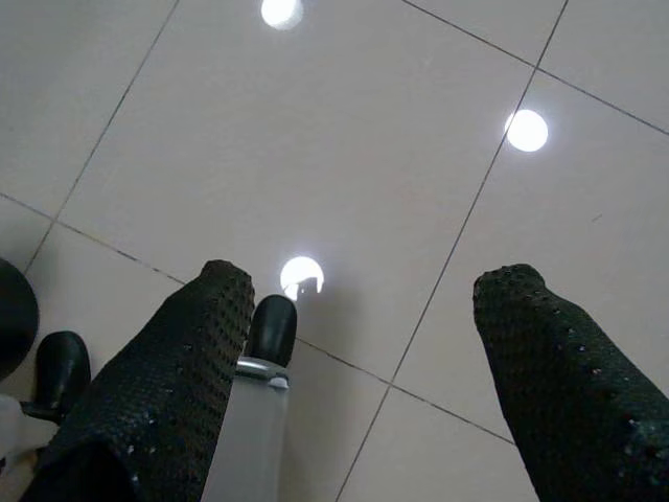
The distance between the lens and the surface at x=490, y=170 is 69.3 centimetres.
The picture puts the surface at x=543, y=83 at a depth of 71.3 centimetres.
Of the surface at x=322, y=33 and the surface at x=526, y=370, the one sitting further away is the surface at x=322, y=33.
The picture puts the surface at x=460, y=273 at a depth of 67.0 centimetres.
